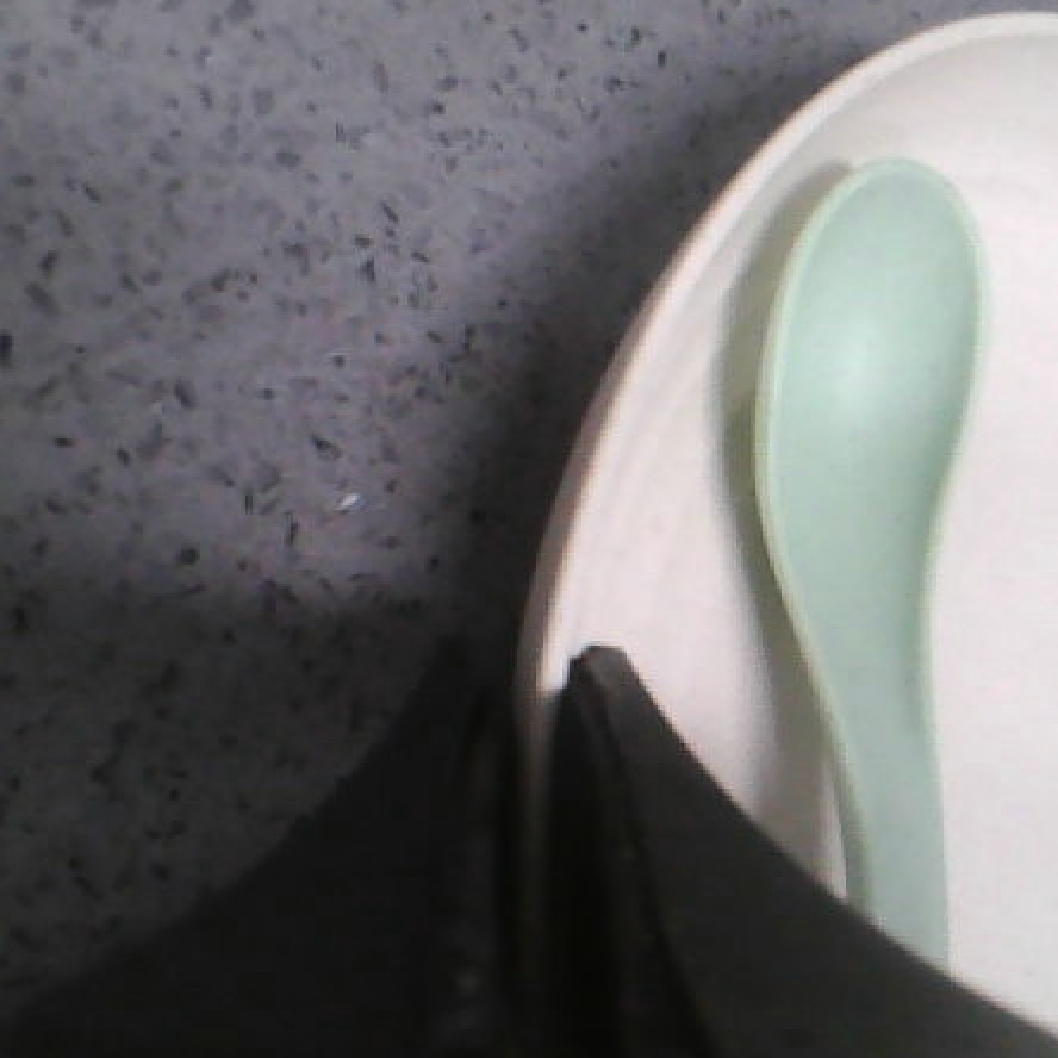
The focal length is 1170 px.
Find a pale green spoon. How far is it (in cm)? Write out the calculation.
Pixel: (880, 299)
Edge pixels: (842, 834), (880, 163)
Span in pixels = √((880 − 842)² + (834 − 163)²) = 672 px
Real span ≈ 9.3 cm
Depth = focal length × real span / span in pixels = 1170 × 9.3 / 672 = 16.2 cm
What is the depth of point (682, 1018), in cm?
6.3
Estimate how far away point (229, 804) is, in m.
0.124
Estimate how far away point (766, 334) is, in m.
0.158
